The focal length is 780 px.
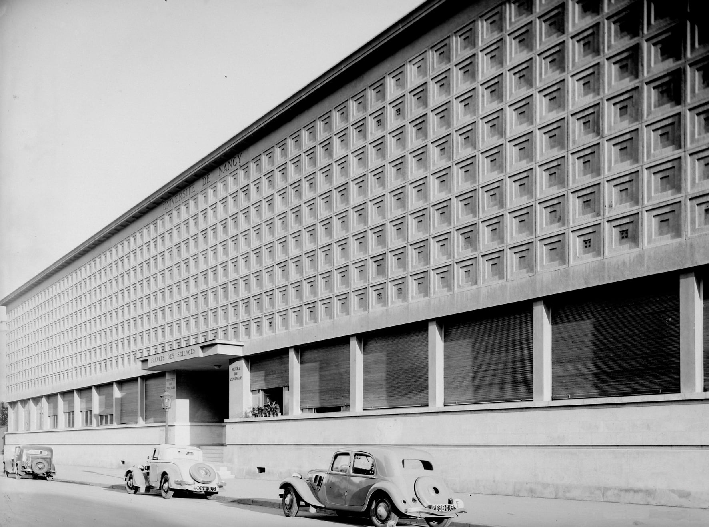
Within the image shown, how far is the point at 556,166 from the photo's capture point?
21.0 metres

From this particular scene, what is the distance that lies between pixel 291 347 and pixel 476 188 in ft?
36.8

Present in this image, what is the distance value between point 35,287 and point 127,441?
24755 millimetres

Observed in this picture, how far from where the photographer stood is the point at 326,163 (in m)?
29.8

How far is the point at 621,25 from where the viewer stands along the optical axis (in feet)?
64.3

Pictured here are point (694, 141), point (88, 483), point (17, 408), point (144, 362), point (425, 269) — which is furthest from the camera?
point (17, 408)

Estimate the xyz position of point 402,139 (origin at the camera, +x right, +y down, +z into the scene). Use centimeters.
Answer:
(161, -419, 2622)

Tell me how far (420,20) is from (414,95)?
2.38 meters

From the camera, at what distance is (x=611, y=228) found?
63.8ft

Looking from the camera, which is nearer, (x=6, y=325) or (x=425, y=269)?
(x=425, y=269)

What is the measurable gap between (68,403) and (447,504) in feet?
150

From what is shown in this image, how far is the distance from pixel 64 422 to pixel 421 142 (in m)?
40.0

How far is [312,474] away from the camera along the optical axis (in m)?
16.9

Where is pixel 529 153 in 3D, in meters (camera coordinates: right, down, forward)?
(4.88, -3.06, 21.69)

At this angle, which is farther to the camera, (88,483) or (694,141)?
(88,483)

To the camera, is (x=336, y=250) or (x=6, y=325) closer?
(x=336, y=250)

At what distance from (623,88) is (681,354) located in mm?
6720

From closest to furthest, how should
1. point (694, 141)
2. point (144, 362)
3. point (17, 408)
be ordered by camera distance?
point (694, 141) < point (144, 362) < point (17, 408)

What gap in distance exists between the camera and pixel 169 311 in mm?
41000

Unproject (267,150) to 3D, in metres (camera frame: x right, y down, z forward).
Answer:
(-3.75, -4.88, 33.69)

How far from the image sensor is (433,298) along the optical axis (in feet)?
79.0

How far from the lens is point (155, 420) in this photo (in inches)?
1650

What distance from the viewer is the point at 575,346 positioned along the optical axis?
20.2m
